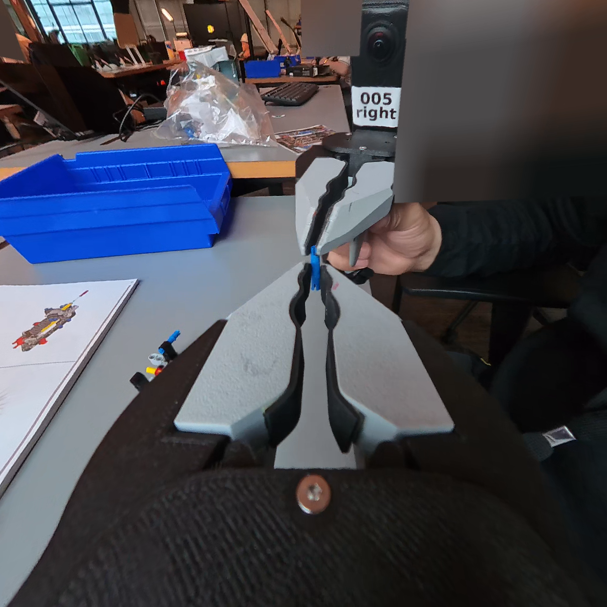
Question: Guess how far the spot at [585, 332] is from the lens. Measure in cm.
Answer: around 22.8 centimeters

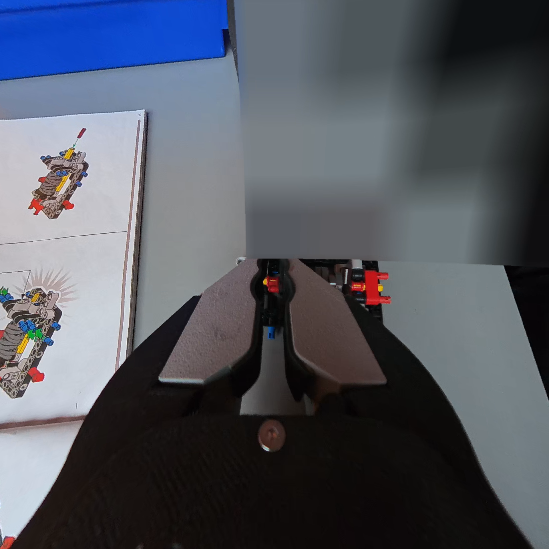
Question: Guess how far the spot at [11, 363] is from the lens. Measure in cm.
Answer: around 15.4 centimeters

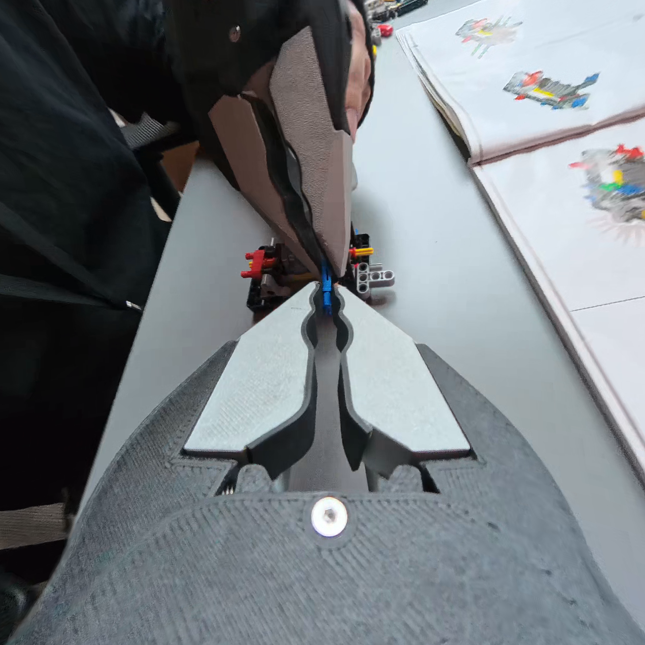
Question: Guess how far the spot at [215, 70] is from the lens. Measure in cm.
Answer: around 13.6 centimeters

